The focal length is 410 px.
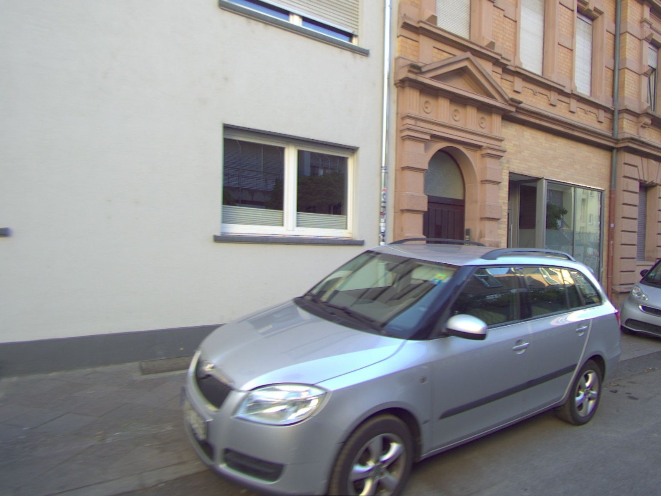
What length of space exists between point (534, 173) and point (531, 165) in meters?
0.23

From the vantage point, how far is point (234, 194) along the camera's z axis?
11622mm

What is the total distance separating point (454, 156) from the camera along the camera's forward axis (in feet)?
25.6

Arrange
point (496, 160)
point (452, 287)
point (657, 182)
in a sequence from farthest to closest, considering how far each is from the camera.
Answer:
point (657, 182)
point (496, 160)
point (452, 287)

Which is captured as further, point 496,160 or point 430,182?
point 430,182

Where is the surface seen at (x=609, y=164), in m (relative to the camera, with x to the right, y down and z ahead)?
(7.16, -2.05, 10.33)

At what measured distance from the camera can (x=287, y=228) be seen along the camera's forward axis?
19.7 ft

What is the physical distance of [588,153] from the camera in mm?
10010

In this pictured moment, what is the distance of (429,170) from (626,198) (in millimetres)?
6166

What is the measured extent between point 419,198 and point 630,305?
13.4 feet

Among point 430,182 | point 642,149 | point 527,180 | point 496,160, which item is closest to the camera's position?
point 496,160

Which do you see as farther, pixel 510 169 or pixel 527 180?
pixel 527 180

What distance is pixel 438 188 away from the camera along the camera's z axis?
841cm

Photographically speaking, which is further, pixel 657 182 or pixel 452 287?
pixel 657 182

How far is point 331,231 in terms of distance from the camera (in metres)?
6.42

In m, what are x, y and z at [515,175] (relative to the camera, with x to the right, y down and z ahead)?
(4.25, -1.59, 9.27)

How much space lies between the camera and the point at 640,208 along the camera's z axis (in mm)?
11602

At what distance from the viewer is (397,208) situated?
6723 millimetres

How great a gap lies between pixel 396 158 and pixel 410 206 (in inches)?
30.7

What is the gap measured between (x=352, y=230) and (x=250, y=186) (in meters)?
5.66

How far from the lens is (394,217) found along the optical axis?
672 cm

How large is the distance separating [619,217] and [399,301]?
30.3 feet

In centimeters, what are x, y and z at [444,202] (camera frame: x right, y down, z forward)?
(219, -84, 780)
